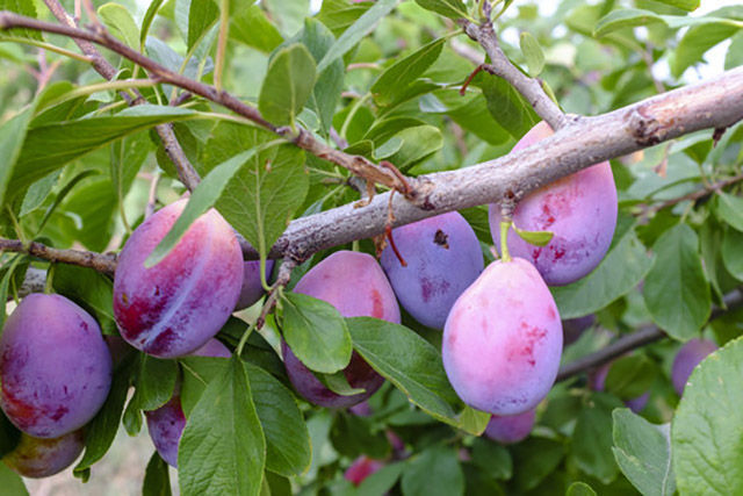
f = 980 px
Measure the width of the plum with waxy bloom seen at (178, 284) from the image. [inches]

The plum with waxy bloom seen at (178, 284): about 1.7 in.

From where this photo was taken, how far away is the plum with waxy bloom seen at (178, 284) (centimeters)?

About 33.0 cm.

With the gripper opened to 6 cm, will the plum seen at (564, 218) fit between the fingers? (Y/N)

Y

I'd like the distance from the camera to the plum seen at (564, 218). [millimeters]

Its depth is about 327 mm.

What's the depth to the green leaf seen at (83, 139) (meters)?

Roughly 0.308 m from the viewpoint.

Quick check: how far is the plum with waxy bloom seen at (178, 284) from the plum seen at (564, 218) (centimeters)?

Roughly 13.1 cm.

